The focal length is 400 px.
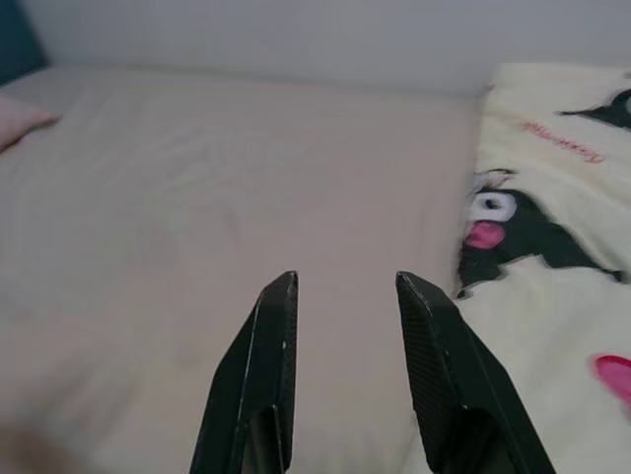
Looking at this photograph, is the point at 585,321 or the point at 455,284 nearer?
the point at 585,321

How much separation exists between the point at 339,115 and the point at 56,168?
0.592 m

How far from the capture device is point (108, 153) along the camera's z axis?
2.714ft

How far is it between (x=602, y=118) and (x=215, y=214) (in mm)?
668

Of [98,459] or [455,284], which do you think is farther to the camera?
[455,284]

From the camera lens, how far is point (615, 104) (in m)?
0.699

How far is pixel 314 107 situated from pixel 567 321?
672mm

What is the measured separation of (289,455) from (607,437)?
343 mm

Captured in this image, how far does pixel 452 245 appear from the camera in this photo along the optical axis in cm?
55.2

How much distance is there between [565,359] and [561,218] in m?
0.212

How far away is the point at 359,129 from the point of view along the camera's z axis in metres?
0.821

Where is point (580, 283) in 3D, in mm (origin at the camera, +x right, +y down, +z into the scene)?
(283, 53, 429)

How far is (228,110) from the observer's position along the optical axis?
2.974ft

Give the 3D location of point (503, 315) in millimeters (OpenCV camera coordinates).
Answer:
(186, 81, 398)

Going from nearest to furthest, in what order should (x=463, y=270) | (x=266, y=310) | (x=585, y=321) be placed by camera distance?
(x=266, y=310)
(x=585, y=321)
(x=463, y=270)

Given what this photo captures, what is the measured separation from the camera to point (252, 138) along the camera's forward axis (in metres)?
0.824

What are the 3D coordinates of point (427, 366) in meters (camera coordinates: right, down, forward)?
(0.023, 0.027, 0.082)

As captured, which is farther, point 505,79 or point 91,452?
point 505,79

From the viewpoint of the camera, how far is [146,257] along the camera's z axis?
575 mm

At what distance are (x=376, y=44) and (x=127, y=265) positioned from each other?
685mm

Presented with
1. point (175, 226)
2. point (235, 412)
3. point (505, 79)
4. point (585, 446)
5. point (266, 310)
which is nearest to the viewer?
point (235, 412)

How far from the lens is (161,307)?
0.507 meters

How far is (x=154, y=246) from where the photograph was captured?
0.592m
